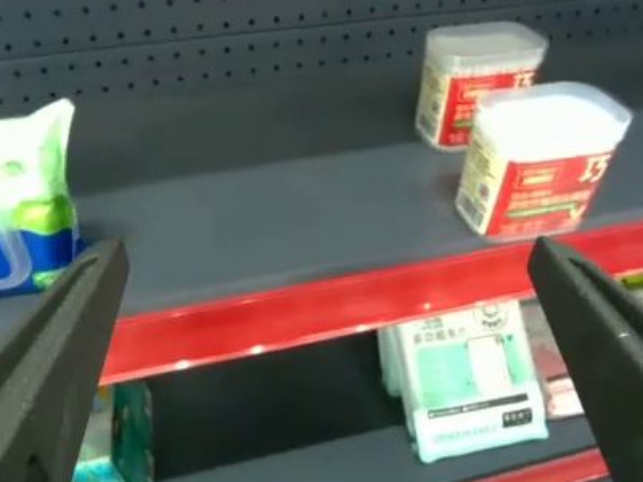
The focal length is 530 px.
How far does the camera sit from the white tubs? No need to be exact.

313 mm

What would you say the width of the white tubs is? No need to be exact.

84 mm

